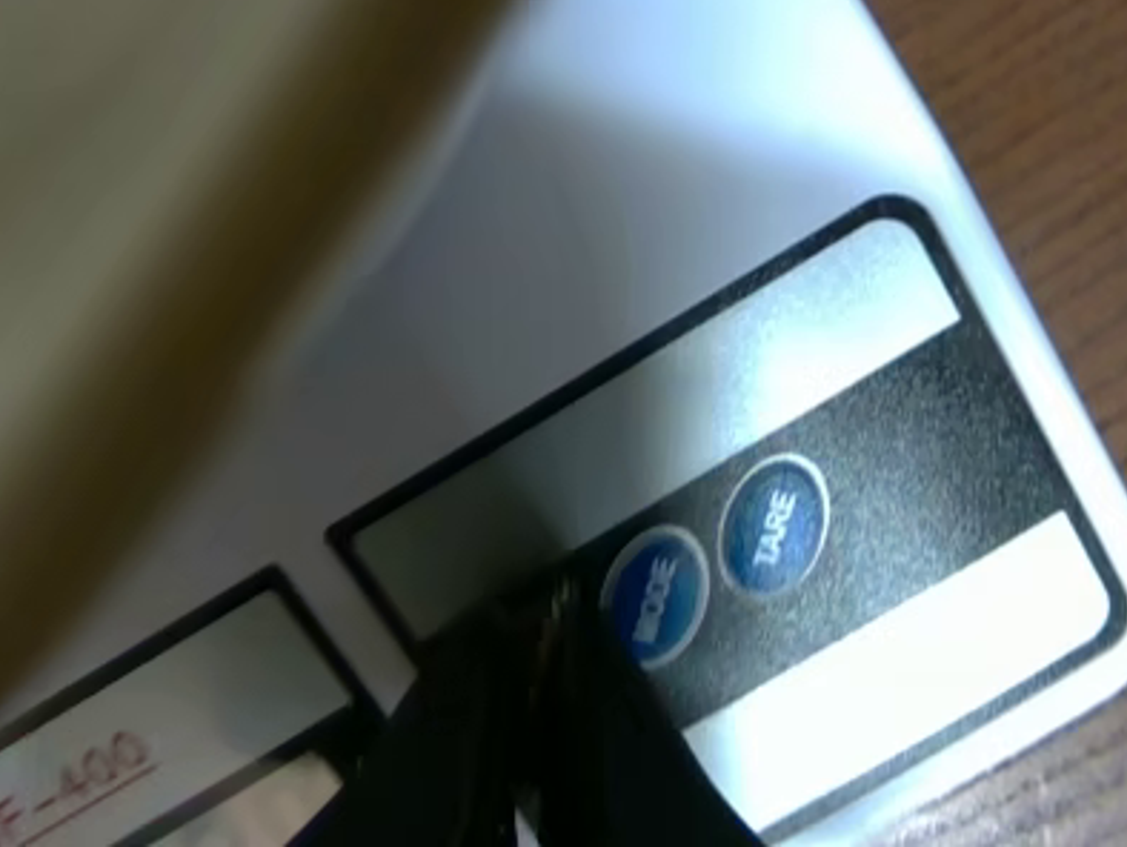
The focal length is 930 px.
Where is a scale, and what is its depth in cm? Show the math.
Pixel: (679, 379)
Endpoints: (312, 326), (943, 791)
Size in pixels = sqrt((943 - 312)^2 + (791 - 326)^2) = 784 px
Real size ≈ 8.4 cm
Distance = focal length * real size / size in pixels = 930 * 8.4 / 784 = 10.0 cm
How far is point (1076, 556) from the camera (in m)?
0.097
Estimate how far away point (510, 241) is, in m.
0.092
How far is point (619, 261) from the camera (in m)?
0.092
